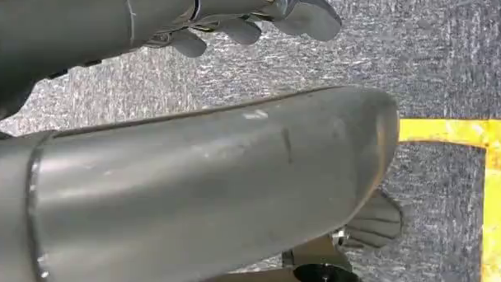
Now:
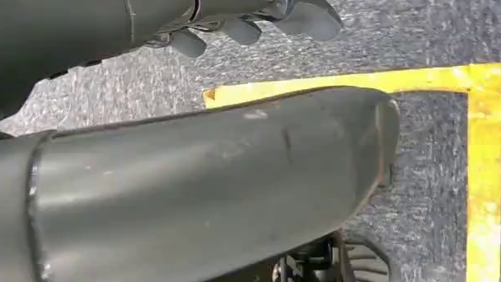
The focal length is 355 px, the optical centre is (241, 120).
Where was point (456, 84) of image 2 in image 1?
[474, 138]
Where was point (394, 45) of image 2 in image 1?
[411, 93]
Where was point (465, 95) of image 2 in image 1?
[483, 150]
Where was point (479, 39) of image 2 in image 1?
[500, 95]
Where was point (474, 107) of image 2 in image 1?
[491, 163]
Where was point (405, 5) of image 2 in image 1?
[425, 54]
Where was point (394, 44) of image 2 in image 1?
[411, 92]
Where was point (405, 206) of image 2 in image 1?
[414, 261]
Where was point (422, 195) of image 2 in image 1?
[432, 251]
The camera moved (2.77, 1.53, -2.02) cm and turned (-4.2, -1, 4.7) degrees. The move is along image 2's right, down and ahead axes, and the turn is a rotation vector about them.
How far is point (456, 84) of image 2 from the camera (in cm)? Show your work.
In image 1: (474, 138)
Lens distortion: small
Without the rotation = (474, 138) rotated by (4.2, 1, -4.7) degrees = (483, 92)
Shift in x = 483 − 456 = 27 px
Pixels from centre = 483 − 241 = 242 px
Depth = (focal length × move right − pixels from centre × move ahead) / shift = (355 × 2.77 − 242 × (-2.02)) / 27 = (983.35 − (-488.84)) / 27 = 1472.19 / 27 = 54.5 cm
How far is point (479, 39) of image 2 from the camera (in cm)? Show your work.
In image 1: (500, 95)
Lens distortion: small
Without the rotation = (500, 95) rotated by (4.2, 1, -4.7) degrees = (508, 46)
Shift in x = 508 − 479 = 29 px
Pixels from centre = 508 − 241 = 267 px
Depth = (focal length × move right − pixels from centre × move ahead) / shift = (355 × 2.77 − 267 × (-2.02)) / 29 = (983.35 − (-539.34)) / 29 = 1522.69 / 29 = 52.5 cm
